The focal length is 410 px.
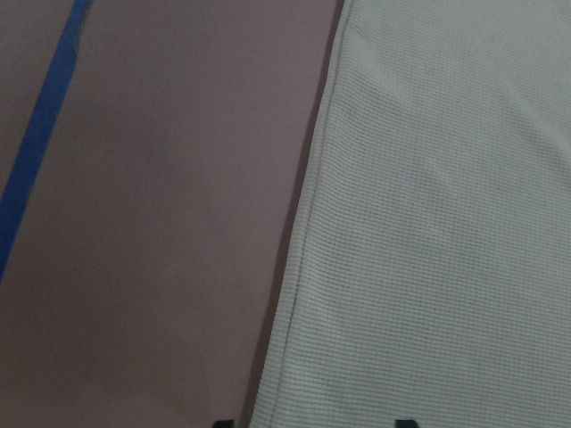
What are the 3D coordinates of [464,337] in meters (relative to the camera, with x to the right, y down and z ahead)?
(0.084, 0.057, 0.195)

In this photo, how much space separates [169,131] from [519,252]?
181 millimetres

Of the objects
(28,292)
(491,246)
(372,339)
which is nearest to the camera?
(28,292)

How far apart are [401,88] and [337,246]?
0.09 m

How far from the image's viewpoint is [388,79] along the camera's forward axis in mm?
217

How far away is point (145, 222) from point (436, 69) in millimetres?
170

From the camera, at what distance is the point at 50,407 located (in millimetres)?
154

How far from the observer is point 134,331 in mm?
166

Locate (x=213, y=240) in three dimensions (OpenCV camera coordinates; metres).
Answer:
(-0.031, 0.010, 0.180)

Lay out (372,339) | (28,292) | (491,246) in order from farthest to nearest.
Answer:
(491,246) → (372,339) → (28,292)

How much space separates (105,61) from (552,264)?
0.24m

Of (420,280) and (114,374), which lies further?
(420,280)

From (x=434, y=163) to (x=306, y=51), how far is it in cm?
8.6

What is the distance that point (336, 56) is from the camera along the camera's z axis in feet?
0.70

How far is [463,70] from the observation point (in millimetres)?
227

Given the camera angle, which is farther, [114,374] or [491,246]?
[491,246]

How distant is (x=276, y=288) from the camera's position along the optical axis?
18.2cm

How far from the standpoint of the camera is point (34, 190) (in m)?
0.17

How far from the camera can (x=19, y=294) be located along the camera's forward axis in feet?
0.53

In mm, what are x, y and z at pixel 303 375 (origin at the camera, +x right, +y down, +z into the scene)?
(7, 67, 174)

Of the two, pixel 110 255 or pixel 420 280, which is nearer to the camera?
pixel 110 255

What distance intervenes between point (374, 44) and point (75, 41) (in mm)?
146

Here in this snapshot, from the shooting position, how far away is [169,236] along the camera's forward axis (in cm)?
17.7
